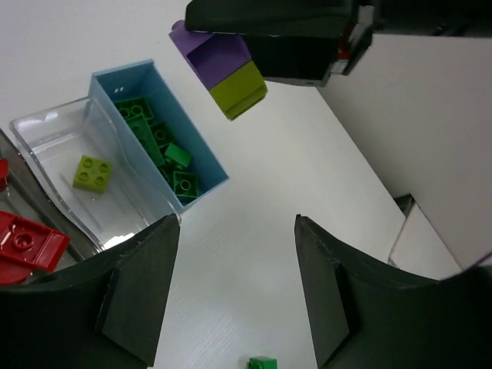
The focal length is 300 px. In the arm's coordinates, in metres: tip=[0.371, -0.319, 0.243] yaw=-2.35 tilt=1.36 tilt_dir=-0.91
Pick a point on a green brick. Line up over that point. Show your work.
Green brick: at (243, 88)
Going straight down, the gripper lands at: (128, 280)
Offset right in the image: about 0.001 m
Offset up in the image: about 0.082 m
Image right, in the arm's axes = (cos(yaw), sin(yaw)) = (cos(-2.35), sin(-2.35)) = (-0.703, -0.711)
Image up, in the arm's axes = (-sin(yaw), cos(yaw)) = (0.711, -0.703)
Move = offset right * image right + offset up * image up = 0.001 * (-0.703, -0.711) + 0.082 * (0.711, -0.703) = (0.058, -0.058) m
Target = tip + move = (0.371, -0.319) + (0.058, -0.058) = (0.429, -0.377) m
Length of the move = sqrt(0.058^2 + (-0.058)^2) = 0.082 m
Lined up before the move (within 0.02 m)? 0.082 >= 0.02, so no
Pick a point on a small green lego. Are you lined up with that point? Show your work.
Small green lego: at (93, 172)
Going straight down, the gripper lands at: (128, 280)
Offset right in the image: about -0.059 m
Offset up in the image: about 0.106 m
Image right, in the arm's axes = (cos(yaw), sin(yaw)) = (cos(-2.35), sin(-2.35)) = (-0.703, -0.711)
Image up, in the arm's axes = (-sin(yaw), cos(yaw)) = (0.711, -0.703)
Move = offset right * image right + offset up * image up = -0.059 * (-0.703, -0.711) + 0.106 * (0.711, -0.703) = (0.117, -0.033) m
Target = tip + move = (0.371, -0.319) + (0.117, -0.033) = (0.488, -0.352) m
Length of the move = sqrt(0.117^2 + (-0.033)^2) = 0.122 m
Lined up (within 0.02 m)? 0.122 >= 0.02, so no
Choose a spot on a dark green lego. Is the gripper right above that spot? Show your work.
Dark green lego: at (137, 123)
Going straight down, the gripper lands at: (128, 280)
Offset right in the image: about -0.027 m, ignoring height (the point only appears right of the landing spot because of the viewpoint)
Offset up in the image: about 0.174 m
Image right, in the arm's axes = (cos(yaw), sin(yaw)) = (cos(-2.35), sin(-2.35)) = (-0.703, -0.711)
Image up, in the arm's axes = (-sin(yaw), cos(yaw)) = (0.711, -0.703)
Move = offset right * image right + offset up * image up = -0.027 * (-0.703, -0.711) + 0.174 * (0.711, -0.703) = (0.143, -0.103) m
Target = tip + move = (0.371, -0.319) + (0.143, -0.103) = (0.514, -0.422) m
Length of the move = sqrt(0.143^2 + (-0.103)^2) = 0.176 m
Lined up (within 0.02 m)? 0.176 >= 0.02, so no
